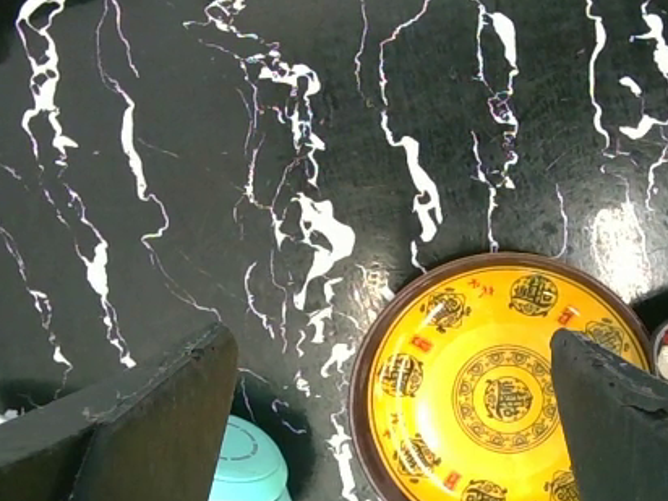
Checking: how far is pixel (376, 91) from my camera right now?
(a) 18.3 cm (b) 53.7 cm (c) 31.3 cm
(c)
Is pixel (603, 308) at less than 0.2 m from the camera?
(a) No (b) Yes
(a)
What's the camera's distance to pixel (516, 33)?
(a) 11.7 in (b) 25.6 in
(a)
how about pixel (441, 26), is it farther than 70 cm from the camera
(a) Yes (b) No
(b)
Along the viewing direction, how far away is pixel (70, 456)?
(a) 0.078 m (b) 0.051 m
(a)
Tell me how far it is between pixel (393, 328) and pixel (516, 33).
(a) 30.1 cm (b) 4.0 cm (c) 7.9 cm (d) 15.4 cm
(d)
